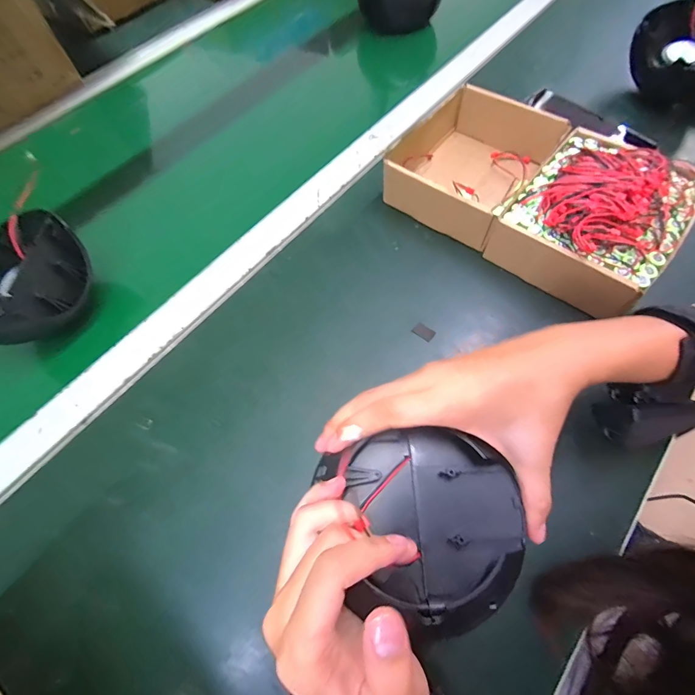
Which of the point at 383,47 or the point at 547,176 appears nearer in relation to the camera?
the point at 547,176

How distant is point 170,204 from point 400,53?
22.04 inches

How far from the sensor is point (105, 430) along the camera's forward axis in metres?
0.321

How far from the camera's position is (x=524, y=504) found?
208 millimetres

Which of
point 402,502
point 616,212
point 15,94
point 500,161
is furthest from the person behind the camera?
point 15,94

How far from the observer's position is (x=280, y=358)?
342 mm

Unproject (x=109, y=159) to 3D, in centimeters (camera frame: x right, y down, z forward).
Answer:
(-46.7, -36.9, 70.1)

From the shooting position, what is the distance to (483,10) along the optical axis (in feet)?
3.975

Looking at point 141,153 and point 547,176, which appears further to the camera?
point 141,153

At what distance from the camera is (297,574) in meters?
0.166

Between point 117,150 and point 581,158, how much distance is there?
796 mm

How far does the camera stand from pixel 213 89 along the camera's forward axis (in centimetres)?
75.1

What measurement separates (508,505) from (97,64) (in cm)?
97.4

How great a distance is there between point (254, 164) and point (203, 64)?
0.199 meters

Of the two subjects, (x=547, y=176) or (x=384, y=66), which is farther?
(x=384, y=66)

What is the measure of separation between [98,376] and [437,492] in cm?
32.0

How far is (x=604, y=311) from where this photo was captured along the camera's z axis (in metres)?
0.325

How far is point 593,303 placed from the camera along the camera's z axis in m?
0.328

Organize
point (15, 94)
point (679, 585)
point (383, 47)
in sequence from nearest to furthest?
point (679, 585) < point (15, 94) < point (383, 47)

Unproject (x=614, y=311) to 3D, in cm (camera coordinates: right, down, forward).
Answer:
(23.8, -3.2, 31.8)

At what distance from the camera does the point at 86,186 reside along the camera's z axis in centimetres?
68.7

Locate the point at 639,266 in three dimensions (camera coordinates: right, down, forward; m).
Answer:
(0.248, -0.068, 0.302)

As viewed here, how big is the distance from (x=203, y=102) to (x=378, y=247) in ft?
2.133
